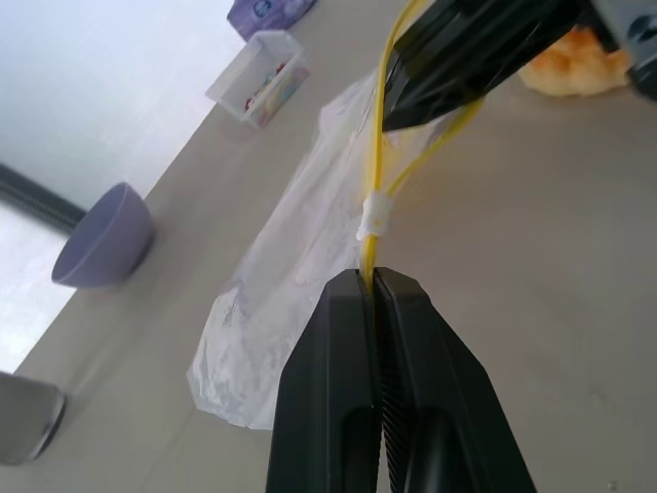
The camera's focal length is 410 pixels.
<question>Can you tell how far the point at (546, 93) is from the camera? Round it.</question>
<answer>about 24 centimetres</answer>
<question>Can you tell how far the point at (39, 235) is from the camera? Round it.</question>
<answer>about 75 centimetres</answer>
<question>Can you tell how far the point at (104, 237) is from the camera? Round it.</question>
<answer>about 45 centimetres</answer>
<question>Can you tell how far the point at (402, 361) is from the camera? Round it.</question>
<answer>about 7 centimetres</answer>
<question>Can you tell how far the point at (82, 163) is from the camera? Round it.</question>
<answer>about 76 centimetres</answer>
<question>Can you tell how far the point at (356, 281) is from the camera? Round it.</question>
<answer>about 9 centimetres</answer>
